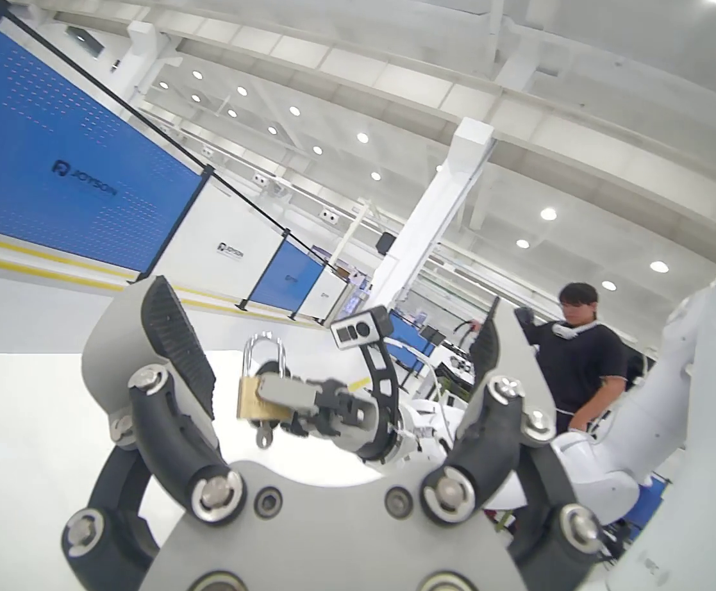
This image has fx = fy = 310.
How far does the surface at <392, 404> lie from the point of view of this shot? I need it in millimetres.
It's 322 millimetres away.

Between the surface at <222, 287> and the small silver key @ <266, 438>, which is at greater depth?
It's the surface at <222, 287>.

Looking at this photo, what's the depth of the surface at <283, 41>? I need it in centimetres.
I'd say 781.8 centimetres.

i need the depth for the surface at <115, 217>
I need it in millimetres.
It's 1948 millimetres away.

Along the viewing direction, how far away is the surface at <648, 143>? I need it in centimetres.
Roughly 586.9 centimetres from the viewpoint.

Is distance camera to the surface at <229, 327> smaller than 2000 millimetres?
No

